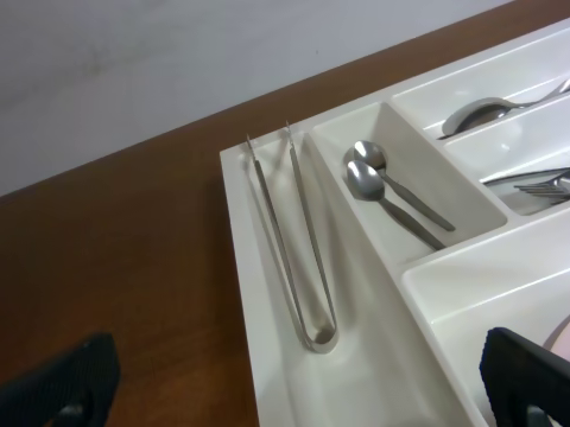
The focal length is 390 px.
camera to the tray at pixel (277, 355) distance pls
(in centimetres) 20.6
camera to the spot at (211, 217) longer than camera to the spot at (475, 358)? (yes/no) yes
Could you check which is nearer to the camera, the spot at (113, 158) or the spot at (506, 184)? spot at (506, 184)
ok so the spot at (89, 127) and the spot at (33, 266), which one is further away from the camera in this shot spot at (89, 127)
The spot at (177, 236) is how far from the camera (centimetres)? 40.1
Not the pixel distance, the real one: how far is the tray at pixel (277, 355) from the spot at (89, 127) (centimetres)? 51.4
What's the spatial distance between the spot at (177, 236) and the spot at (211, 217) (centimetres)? 4.0
